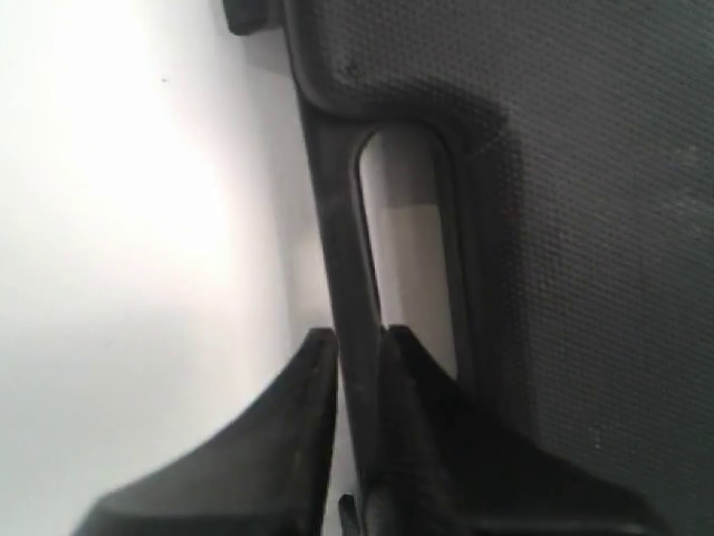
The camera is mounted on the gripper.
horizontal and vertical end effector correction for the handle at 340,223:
Left 1 centimeter / up 3 centimeters
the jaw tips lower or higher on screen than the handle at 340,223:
Lower
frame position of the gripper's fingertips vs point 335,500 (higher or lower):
Higher
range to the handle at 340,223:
14 centimeters
